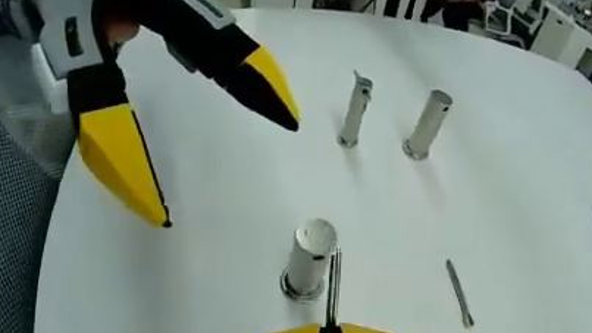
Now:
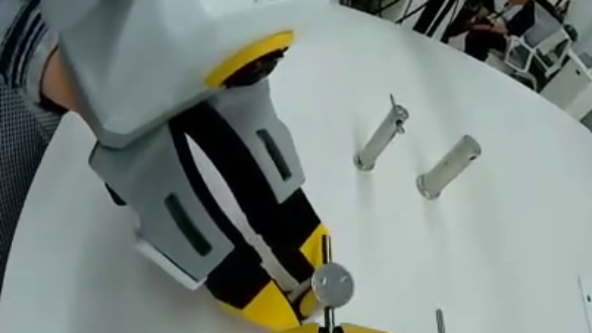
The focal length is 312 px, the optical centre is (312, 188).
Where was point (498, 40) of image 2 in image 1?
[474, 9]
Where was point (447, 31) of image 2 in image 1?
[424, 12]
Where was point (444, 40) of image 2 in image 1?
[423, 20]
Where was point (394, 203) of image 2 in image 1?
[383, 170]
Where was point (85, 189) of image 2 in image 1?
[99, 214]
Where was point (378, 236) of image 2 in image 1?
[372, 203]
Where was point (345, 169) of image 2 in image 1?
[332, 152]
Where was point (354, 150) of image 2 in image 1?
[336, 132]
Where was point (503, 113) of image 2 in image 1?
[482, 71]
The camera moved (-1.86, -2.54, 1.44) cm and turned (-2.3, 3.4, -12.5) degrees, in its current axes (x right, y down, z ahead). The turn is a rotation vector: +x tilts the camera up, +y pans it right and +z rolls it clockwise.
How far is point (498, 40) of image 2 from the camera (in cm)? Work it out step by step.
In image 1: (474, 9)
Lens distortion: too large to triangulate
Depth ≈ 179.3 cm
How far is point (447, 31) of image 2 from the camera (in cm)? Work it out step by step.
In image 1: (424, 12)
Lens distortion: too large to triangulate
Depth ≈ 188.7 cm
